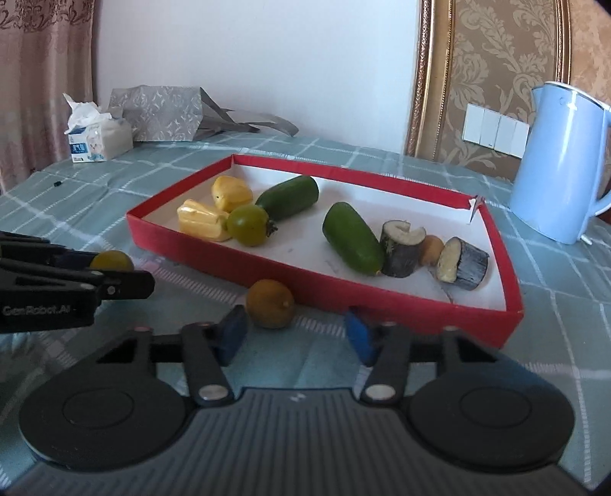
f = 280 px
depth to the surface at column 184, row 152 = 0.487 meters
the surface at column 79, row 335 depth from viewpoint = 0.144 meters
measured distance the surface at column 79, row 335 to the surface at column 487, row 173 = 0.779 meters
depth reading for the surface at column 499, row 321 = 0.137 meters
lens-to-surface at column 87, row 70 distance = 0.806 meters
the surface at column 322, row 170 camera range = 0.333 meters
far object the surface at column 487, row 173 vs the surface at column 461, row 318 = The surface at column 487, row 173
